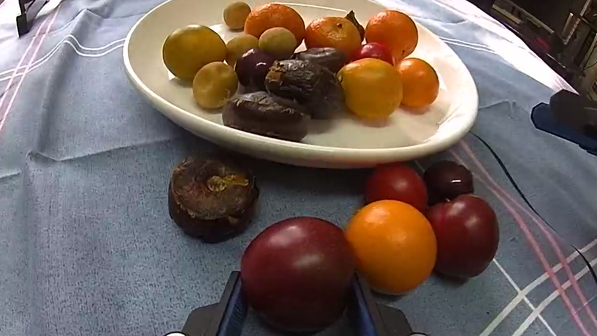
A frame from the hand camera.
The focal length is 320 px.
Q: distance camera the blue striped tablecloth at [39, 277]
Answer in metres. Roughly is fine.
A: roughly 0.11 m
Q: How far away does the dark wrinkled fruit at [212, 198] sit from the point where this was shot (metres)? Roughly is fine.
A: roughly 0.13 m
